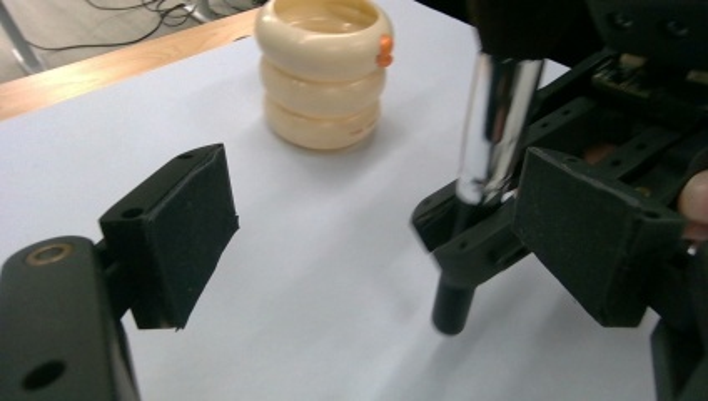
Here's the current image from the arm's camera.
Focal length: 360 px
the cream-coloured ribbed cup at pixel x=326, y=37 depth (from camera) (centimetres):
23.9
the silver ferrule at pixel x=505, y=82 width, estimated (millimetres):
20
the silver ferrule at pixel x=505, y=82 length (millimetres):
54
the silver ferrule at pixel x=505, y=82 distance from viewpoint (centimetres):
12.2
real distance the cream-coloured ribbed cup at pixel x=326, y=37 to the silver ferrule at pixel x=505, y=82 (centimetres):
15.3
